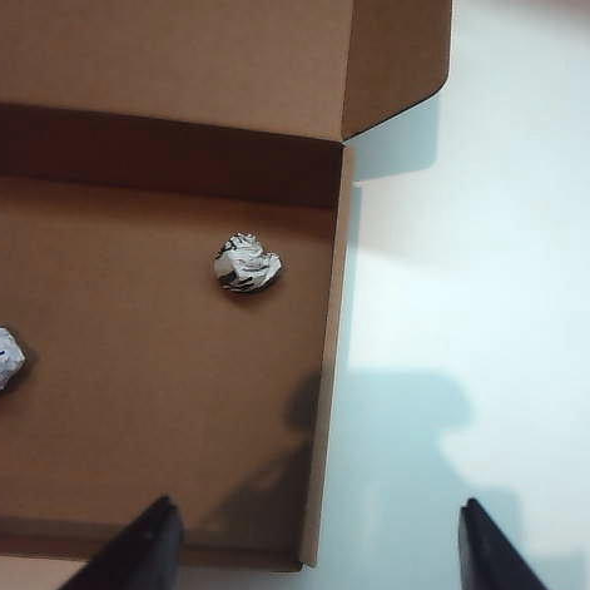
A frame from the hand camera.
Input: hey, is the gripper to the right of the paper box seen at [145, 130] right now? Write 1 for yes and 0 for no.
Output: 1
Input: Will the fingertips stop short of the paper box seen at [145, 130] if the gripper is pushed forward 12 cm? Write 1 for yes and 0 for no.
Output: 1
